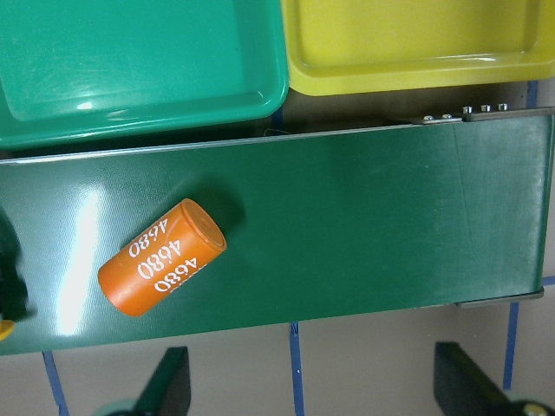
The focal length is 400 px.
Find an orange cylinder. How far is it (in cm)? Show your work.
Pixel: (168, 253)
Endpoints: (109, 300), (211, 218)
Span in pixels = sqrt((211 - 109)^2 + (300 - 218)^2) = 131 px
True span ≈ 8.9 cm
Depth = focal length * true span / span in pixels = 400 * 8.9 / 131 = 27.2 cm
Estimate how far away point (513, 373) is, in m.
0.453
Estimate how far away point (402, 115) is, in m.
0.362
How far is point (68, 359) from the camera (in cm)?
39.9
